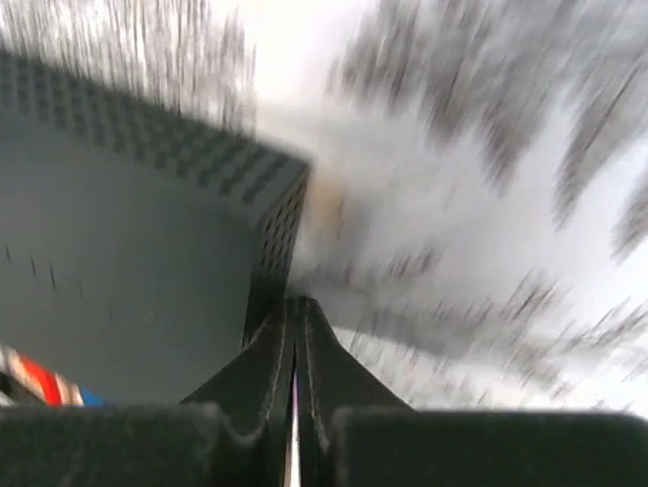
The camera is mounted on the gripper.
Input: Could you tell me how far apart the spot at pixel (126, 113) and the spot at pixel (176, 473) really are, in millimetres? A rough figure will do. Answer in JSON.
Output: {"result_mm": 109}
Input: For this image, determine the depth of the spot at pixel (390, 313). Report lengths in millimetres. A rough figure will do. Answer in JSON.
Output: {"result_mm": 141}
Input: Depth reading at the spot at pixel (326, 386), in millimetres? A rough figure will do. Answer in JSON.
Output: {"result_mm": 87}
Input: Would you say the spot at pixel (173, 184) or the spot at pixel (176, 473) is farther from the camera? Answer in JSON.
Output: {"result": "spot at pixel (173, 184)"}
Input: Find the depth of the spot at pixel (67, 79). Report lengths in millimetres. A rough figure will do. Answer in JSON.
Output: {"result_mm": 131}
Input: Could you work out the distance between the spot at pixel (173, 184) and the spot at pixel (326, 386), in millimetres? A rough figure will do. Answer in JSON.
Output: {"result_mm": 50}
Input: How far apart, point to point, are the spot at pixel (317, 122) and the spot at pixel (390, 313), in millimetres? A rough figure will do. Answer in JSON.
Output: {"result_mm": 52}
